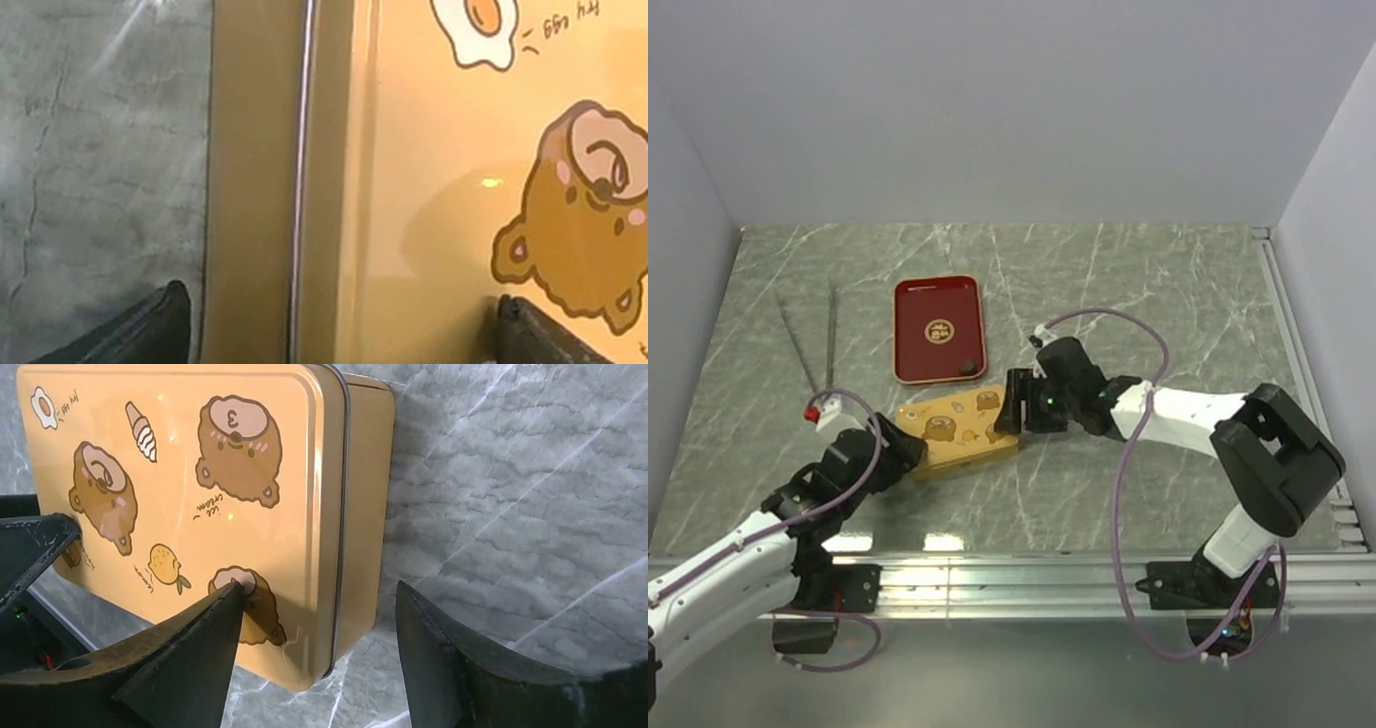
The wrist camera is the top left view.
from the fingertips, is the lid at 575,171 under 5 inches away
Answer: yes
